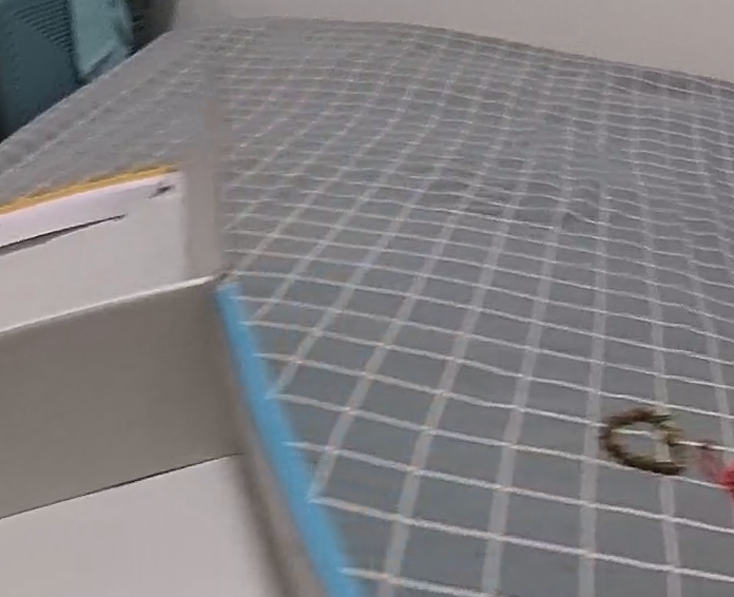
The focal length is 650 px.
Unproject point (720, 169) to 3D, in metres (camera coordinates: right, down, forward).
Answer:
(0.502, -0.214, 0.837)

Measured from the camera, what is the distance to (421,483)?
35.1 cm

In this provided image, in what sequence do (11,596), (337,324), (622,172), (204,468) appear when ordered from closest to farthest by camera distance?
(11,596) < (204,468) < (337,324) < (622,172)

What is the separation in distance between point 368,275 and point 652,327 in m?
0.242

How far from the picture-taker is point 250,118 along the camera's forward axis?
2.959 feet

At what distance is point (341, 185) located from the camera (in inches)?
28.34

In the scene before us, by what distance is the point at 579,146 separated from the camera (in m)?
0.862

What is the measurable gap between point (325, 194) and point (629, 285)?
12.84 inches

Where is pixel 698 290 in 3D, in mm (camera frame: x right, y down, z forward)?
(317, -21, 572)

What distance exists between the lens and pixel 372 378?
0.430 m

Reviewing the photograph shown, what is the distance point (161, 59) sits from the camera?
3.628 ft

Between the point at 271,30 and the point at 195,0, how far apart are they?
241 mm

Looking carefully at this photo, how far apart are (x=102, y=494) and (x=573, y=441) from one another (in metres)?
0.285

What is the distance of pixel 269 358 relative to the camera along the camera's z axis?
44.4 cm

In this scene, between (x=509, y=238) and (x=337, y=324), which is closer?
(x=337, y=324)

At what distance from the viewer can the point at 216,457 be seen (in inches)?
13.94

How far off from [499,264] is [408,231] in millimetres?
97

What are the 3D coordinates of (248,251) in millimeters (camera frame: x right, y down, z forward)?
(-107, -45, 586)

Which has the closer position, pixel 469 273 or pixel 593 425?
pixel 593 425

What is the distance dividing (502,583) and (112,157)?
735 millimetres

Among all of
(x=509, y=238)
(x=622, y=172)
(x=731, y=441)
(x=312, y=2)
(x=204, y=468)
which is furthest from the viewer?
(x=312, y=2)

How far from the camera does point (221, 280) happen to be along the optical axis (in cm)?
29.3

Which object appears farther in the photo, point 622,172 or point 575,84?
point 575,84
